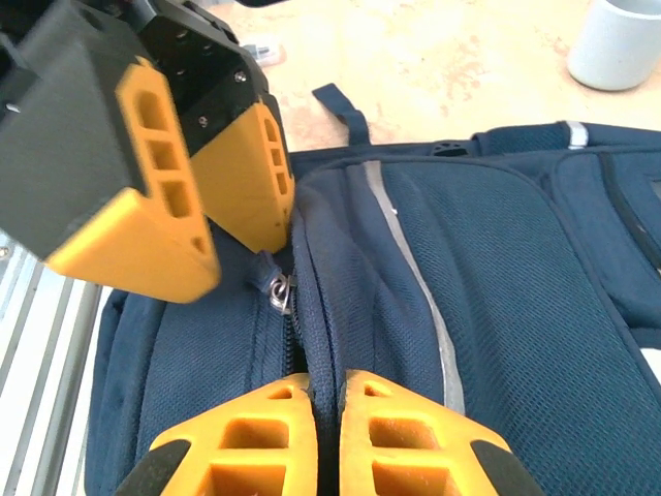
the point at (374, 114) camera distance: 15.6 in
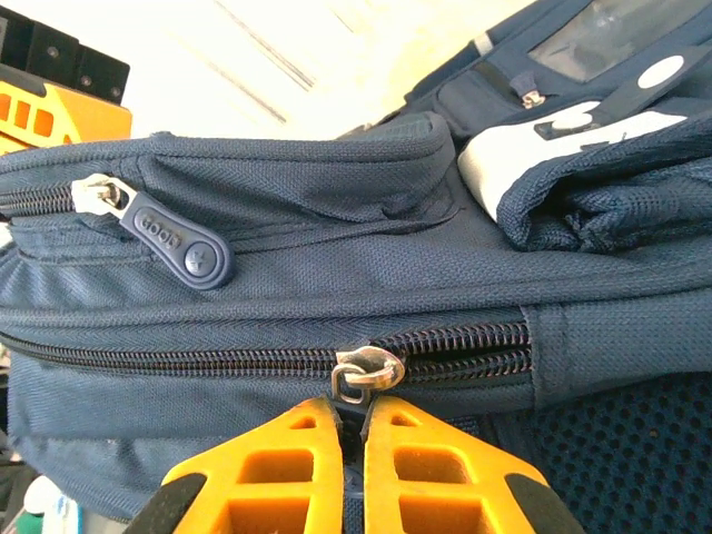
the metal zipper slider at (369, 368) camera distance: 3.8 in
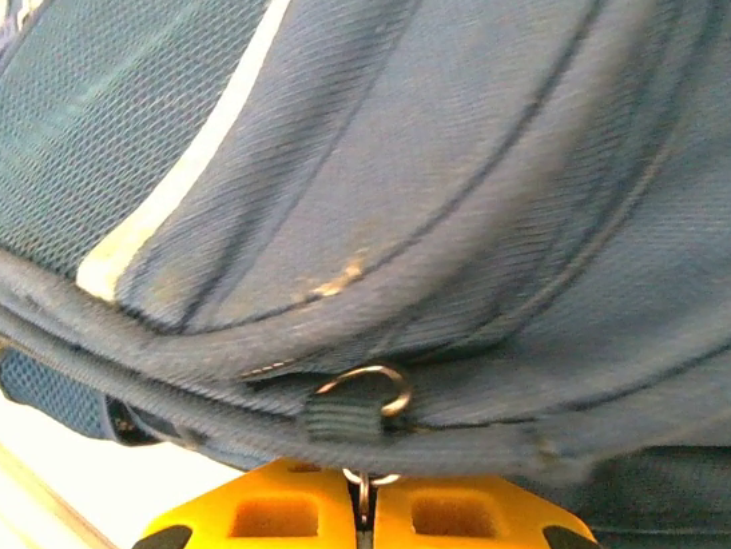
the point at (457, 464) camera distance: 3.1 in
